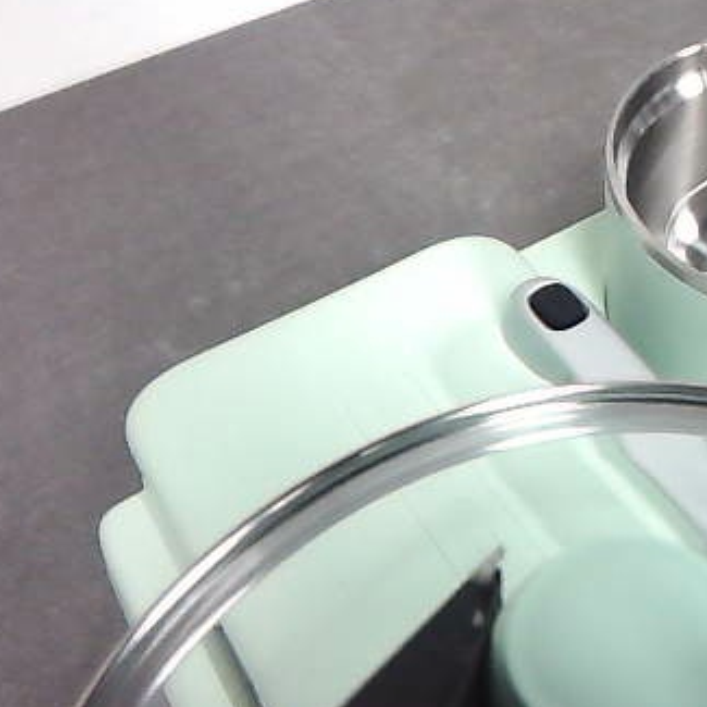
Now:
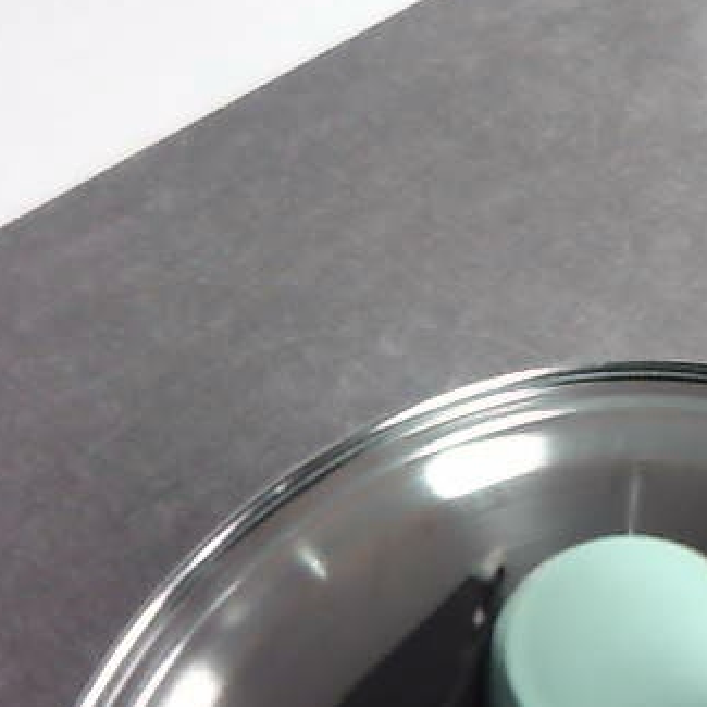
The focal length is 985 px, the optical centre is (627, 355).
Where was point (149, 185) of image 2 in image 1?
out of view
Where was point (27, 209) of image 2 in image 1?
out of view
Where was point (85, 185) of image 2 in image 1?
out of view
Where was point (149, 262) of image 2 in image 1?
out of view
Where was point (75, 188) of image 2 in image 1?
out of view
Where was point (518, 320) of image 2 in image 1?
out of view
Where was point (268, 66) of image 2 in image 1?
out of view
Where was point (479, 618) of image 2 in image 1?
on the gripper
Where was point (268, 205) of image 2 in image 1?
out of view
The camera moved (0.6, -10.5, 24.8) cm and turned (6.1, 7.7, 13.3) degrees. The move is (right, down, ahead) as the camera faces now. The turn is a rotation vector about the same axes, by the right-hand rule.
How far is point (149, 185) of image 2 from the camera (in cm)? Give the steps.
Match in image 1: out of view, so can't triangulate
Depth by eye ≈ 46.2 cm
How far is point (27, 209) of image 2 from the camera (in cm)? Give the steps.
Match in image 1: out of view, so can't triangulate
Depth by eye ≈ 45.5 cm
